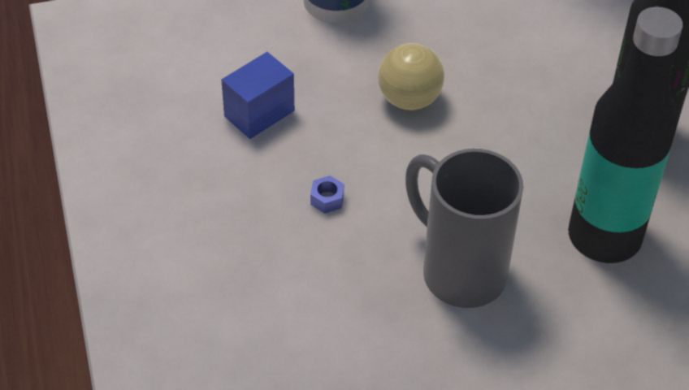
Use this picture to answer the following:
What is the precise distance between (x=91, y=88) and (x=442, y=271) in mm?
369

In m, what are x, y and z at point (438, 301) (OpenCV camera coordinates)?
(0.072, 0.082, 1.059)

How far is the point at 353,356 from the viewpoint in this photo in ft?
3.368

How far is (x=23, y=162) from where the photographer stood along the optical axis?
7.508 ft

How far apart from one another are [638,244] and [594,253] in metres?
0.035

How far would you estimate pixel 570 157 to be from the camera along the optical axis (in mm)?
1155

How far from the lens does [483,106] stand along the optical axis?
1190 millimetres

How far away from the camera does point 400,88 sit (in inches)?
45.22

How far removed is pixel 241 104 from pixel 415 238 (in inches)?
7.24

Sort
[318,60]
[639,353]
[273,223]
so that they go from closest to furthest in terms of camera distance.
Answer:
[639,353], [273,223], [318,60]

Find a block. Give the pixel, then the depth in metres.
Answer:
(258,94), 1.133 metres

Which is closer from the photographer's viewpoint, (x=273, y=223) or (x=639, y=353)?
(x=639, y=353)

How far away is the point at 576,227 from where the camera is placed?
1.079m

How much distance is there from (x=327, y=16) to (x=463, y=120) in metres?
0.169

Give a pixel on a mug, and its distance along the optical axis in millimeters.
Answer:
[461,239], 992 millimeters

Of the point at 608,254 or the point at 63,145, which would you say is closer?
the point at 608,254

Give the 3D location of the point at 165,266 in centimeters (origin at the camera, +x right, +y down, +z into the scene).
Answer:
(-14.0, 5.6, 107.7)

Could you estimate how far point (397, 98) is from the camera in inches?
45.54

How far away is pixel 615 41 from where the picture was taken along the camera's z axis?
4.082 feet
